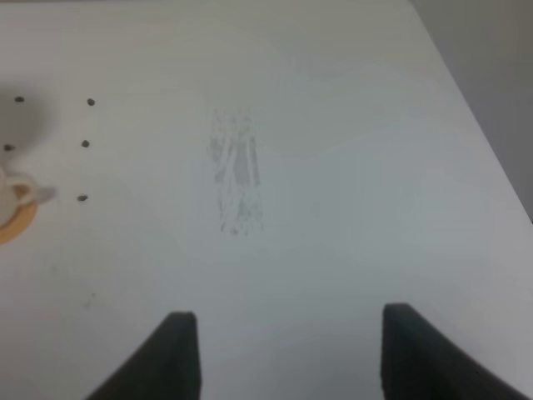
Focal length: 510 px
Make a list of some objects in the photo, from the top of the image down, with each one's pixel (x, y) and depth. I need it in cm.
- white cup: [10, 202], 41.9 cm
- orange saucer: [23, 217], 43.0 cm

